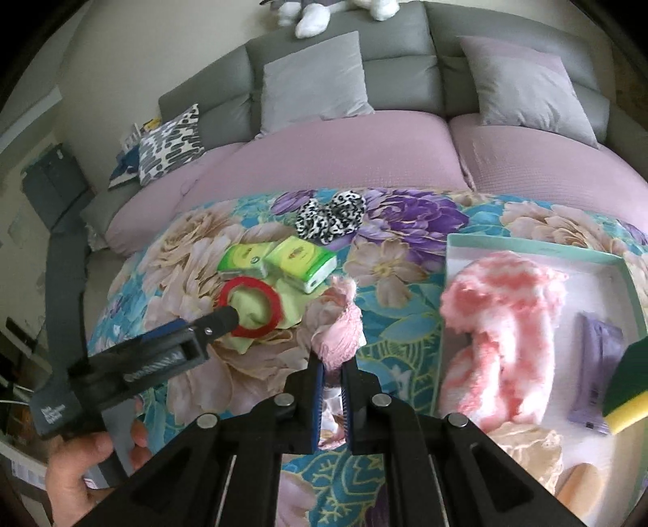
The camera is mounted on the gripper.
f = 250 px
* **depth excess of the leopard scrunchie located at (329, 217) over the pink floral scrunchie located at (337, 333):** 7in.
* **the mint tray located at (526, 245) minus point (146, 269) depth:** -8in.
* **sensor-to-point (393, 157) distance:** 16in.
